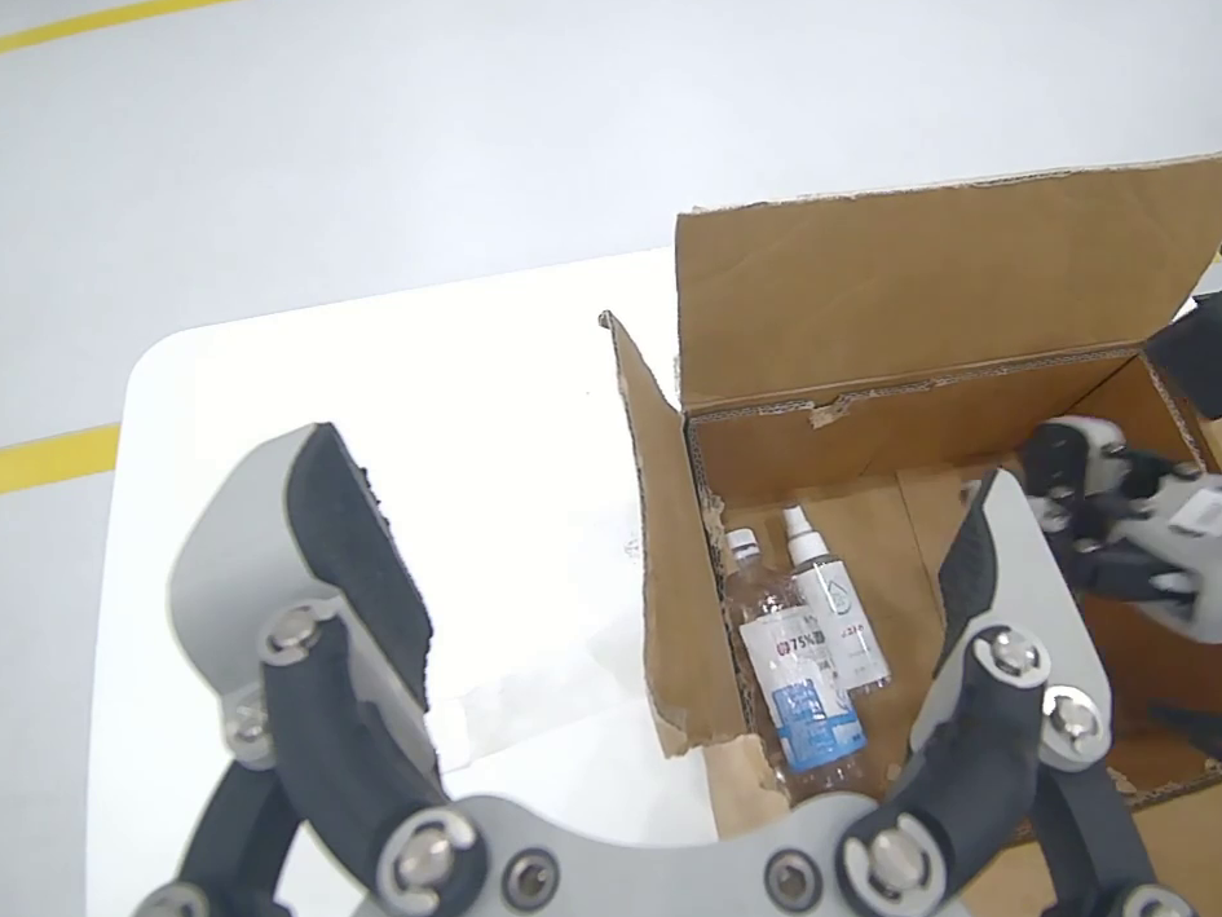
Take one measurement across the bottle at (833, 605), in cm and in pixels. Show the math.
True size ≈ 13.8 cm
Opposite edges: (790, 507), (872, 692)
Apparent size = sqrt((872 - 790)^2 + (692 - 507)^2) = 202 px
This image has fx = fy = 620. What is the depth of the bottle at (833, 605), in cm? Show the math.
Depth = focal length * true size / apparent size = 620 * 13.8 / 202 = 42.4 cm
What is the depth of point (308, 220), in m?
1.373
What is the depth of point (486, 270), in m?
1.337
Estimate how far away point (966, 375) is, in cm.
36.5
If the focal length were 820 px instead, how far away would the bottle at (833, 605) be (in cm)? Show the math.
Depth = focal length * true size / apparent size = 820 * 13.8 / 202 = 56.0 cm
